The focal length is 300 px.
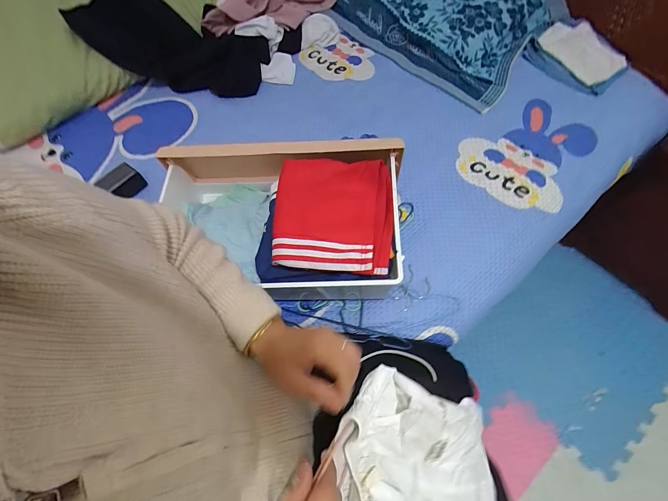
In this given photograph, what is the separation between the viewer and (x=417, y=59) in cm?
82.2

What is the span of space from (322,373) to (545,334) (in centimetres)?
93.3

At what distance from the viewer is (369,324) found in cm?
56.6

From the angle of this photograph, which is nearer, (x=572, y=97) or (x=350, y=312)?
(x=350, y=312)

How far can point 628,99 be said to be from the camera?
72.2cm

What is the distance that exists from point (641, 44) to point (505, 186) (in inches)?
20.75

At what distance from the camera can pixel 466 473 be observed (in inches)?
18.24

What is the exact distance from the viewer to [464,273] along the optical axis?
0.60 m

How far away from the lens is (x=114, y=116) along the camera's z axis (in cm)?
78.3

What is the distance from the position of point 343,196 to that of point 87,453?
45.4 centimetres

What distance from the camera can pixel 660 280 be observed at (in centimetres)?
91.2

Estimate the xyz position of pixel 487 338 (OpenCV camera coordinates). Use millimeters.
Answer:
(492, 282, 971)

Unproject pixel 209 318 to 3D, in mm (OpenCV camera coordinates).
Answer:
(-130, 71, 317)

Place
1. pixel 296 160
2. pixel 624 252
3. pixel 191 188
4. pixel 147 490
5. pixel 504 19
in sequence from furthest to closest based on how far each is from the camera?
1. pixel 624 252
2. pixel 504 19
3. pixel 191 188
4. pixel 296 160
5. pixel 147 490

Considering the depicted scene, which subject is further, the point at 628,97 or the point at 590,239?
the point at 590,239

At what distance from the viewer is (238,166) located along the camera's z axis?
60.5 centimetres

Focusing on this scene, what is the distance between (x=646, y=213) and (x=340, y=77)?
925mm

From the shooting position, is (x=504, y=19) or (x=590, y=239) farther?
(x=590, y=239)

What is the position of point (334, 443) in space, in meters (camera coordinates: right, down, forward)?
(0.000, 0.207, 0.326)

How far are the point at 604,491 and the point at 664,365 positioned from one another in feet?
1.38

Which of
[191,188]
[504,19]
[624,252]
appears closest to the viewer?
[191,188]

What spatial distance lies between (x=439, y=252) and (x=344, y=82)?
0.52 metres

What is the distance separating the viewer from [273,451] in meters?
0.33
